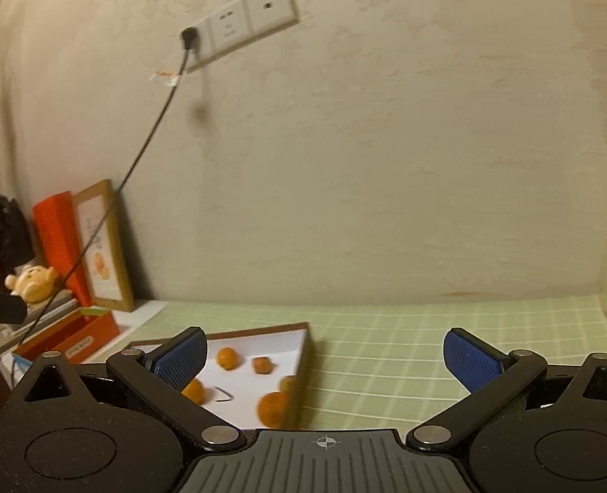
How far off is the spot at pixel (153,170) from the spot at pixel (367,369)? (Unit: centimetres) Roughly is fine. 63 centimetres.
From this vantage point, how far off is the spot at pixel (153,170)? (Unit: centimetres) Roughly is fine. 76 centimetres.
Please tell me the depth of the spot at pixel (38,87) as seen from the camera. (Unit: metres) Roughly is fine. 0.96 metres.
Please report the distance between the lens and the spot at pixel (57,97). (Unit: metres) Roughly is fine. 0.90 metres.
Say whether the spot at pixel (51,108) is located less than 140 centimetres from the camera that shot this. Yes.
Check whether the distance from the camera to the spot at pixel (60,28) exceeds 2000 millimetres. No.
